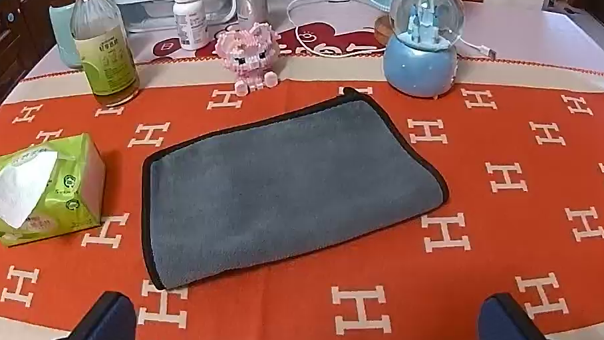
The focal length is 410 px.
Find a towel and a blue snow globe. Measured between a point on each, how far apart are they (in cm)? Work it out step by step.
Towel: pixel (285, 188), depth: about 40.5 cm
Blue snow globe: pixel (422, 42), depth: about 48.7 cm
Gap in the image plane: about 25.0 cm
Depth gap = 48.7 - 40.5 = 8.2 cm
Total distance = sqrt(gap in the image plane^2 + depth gap^2) = sqrt(25.0^2 + 8.2^2) = 26.3 cm
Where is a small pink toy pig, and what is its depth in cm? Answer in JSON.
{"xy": [249, 55], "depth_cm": 51.5}
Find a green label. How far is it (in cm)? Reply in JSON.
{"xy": [104, 42], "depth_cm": 47.1}
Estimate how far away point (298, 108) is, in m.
0.517
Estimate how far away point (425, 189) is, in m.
0.388
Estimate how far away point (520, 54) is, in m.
0.614
